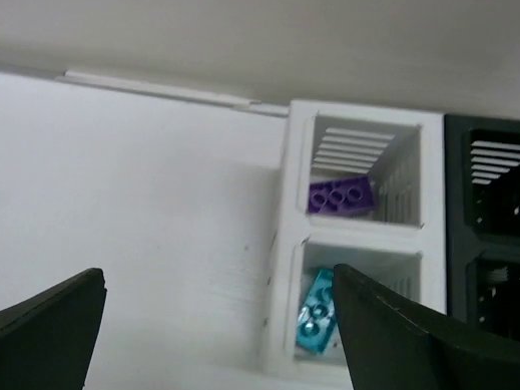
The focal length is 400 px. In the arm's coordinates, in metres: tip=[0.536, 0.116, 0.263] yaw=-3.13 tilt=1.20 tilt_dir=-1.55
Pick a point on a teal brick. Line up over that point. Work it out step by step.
Teal brick: at (316, 311)
Spot straight below the gripper: (232, 324)
Error right in the image ≈ 0.071 m
Error up in the image ≈ 0.006 m
Image right, in the arm's axes = (cos(yaw), sin(yaw)) = (cos(-3.13), sin(-3.13)) = (-1.000, -0.012)
Image up, in the arm's axes = (-sin(yaw), cos(yaw)) = (0.012, -1.000)
Move = error right × image right + error up × image up = 0.071 × (-1.000, -0.012) + 0.006 × (0.012, -1.000) = (-0.071, -0.007) m
Goal = tip + move = (0.536, 0.116) + (-0.071, -0.007) = (0.465, 0.109) m
Distance to move = √((-0.071)² + (-0.007)²) = 0.071 m
Lined up before moving (within 0.02 m)? 0.071 ≥ 0.02, so no
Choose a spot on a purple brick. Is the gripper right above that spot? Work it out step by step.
Purple brick: at (340, 196)
Spot straight below the gripper: (232, 324)
Error right in the image ≈ 0.098 m
Error up in the image ≈ 0.106 m
Image right, in the arm's axes = (cos(yaw), sin(yaw)) = (cos(-3.13), sin(-3.13)) = (-1.000, -0.012)
Image up, in the arm's axes = (-sin(yaw), cos(yaw)) = (0.012, -1.000)
Move = error right × image right + error up × image up = 0.098 × (-1.000, -0.012) + 0.106 × (0.012, -1.000) = (-0.097, -0.107) m
Goal = tip + move = (0.536, 0.116) + (-0.097, -0.107) = (0.439, 0.009) m
Distance to move = √((-0.097)² + (-0.107)²) = 0.144 m
Lined up (within 0.02 m)? 0.144 ≥ 0.02, so no
